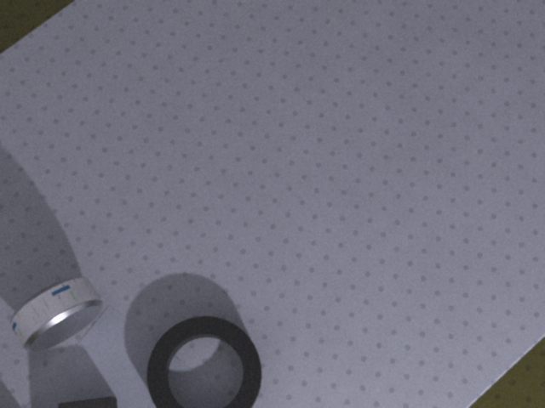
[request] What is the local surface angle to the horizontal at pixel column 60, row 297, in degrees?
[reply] Around 21 deg.
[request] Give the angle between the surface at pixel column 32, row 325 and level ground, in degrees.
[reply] Around 28 deg.
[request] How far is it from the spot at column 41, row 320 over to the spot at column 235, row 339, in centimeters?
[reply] Around 18.6 centimeters.
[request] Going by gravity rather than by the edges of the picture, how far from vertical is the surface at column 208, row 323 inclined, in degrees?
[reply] Around 90 deg.
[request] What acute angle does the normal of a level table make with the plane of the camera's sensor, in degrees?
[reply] Around 73 deg.
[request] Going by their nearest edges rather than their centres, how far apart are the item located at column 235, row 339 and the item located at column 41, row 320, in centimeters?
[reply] Around 6.4 centimeters.
